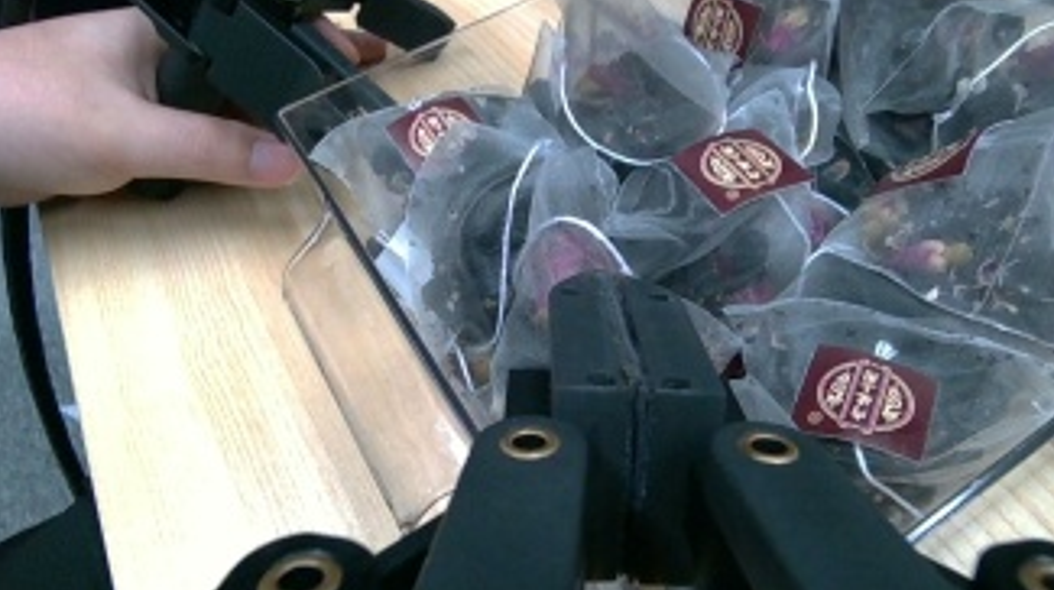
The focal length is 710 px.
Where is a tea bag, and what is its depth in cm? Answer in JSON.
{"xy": [640, 82], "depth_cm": 14.8}
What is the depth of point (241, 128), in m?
0.252
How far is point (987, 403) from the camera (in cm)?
11.2
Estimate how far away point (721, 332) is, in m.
0.126
